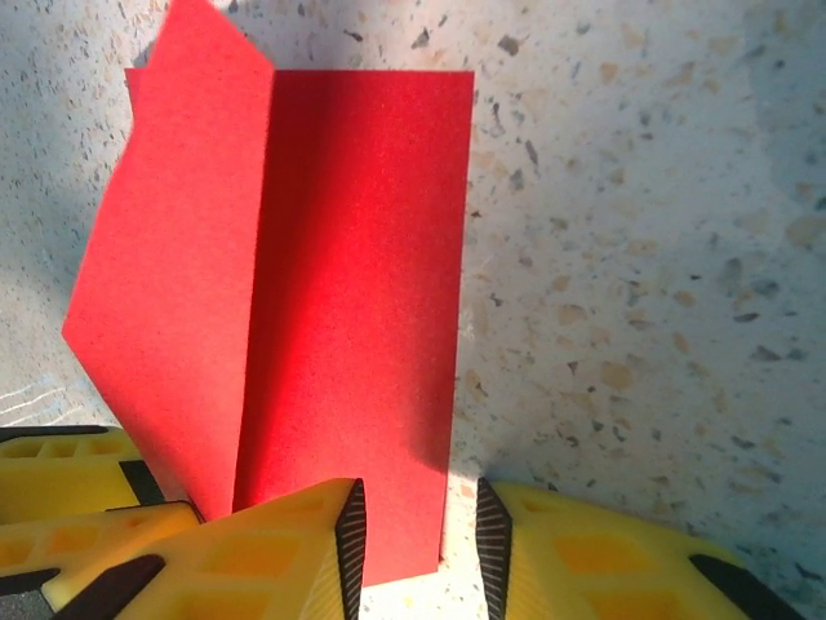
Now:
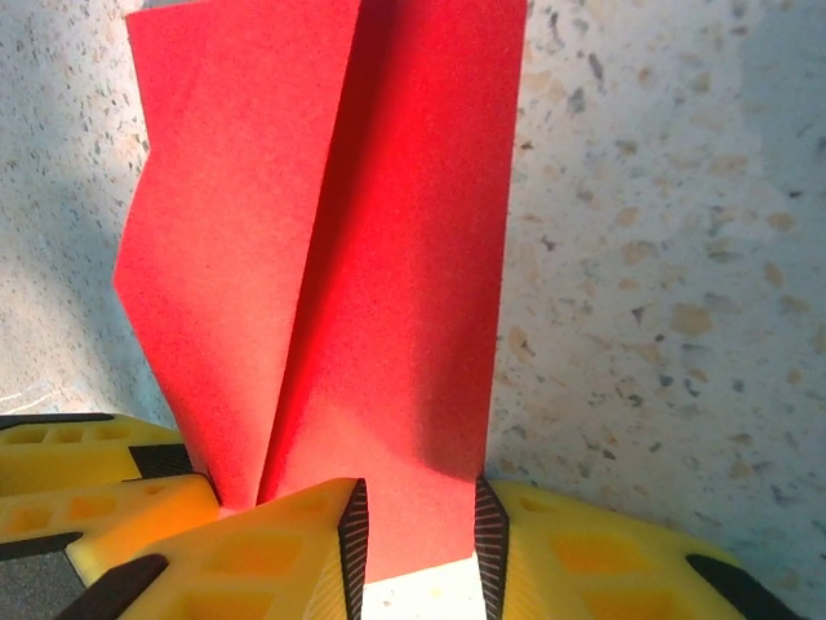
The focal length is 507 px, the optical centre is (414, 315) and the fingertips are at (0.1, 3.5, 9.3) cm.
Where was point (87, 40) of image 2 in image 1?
[86, 78]
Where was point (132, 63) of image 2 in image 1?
[128, 104]
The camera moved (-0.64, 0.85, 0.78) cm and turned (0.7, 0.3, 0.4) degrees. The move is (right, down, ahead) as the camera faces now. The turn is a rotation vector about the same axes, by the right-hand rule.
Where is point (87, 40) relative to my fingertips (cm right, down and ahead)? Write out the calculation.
Same point in image 1: (86, 78)
Lens distortion: small
Without the rotation = (86, 78) rotated by (-0.7, -0.3, -0.4) degrees = (82, 87)
Shift in y = 87 - 40 = 47 px
Pixels from centre = 87 - 315 = -228 px
Depth = (focal length * move down - pixels from centre * move ahead) / shift = (507 * 0.85 - (-228) * 0.78) / 47 = (430.95 - (-177.84)) / 47 = 608.79 / 47 = 13.0 cm
Right of the camera = (x - centre x) * depth / focal length = (87 - 414) * 13.0 / 507 = -8.4 cm
Down from the camera = (y - centre y) * depth / focal length = (40 - 315) * 13.0 / 507 = -7.1 cm
Offset = (right, down, depth) - fingertips = (-8.4, -7.1, 13.0) - (0.1, 3.5, 9.3) = (-8.5, -10.6, 3.7) cm
Between the fingers? no
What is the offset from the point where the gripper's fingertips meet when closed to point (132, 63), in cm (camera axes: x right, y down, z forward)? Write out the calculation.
Same point in image 1: (128, 104)
Lens distortion: small
Without the rotation = (128, 104) rotated by (-0.7, -0.3, -0.4) degrees = (124, 113)
Shift in y = 113 - 63 = 50 px
Pixels from centre = 113 - 315 = -202 px
Depth = (focal length * move down - pixels from centre * move ahead) / shift = (507 * 0.85 - (-202) * 0.78) / 50 = (430.95 - (-157.56)) / 50 = 588.51 / 50 = 11.8 cm
Right of the camera = (x - centre x) * depth / focal length = (132 - 414) * 11.8 / 507 = -6.6 cm
Down from the camera = (y - centre y) * depth / focal length = (63 - 315) * 11.8 / 507 = -5.9 cm
Offset = (right, down, depth) - fingertips = (-6.6, -5.9, 11.8) - (0.1, 3.5, 9.3) = (-6.7, -9.4, 2.5) cm
Between the fingers? no
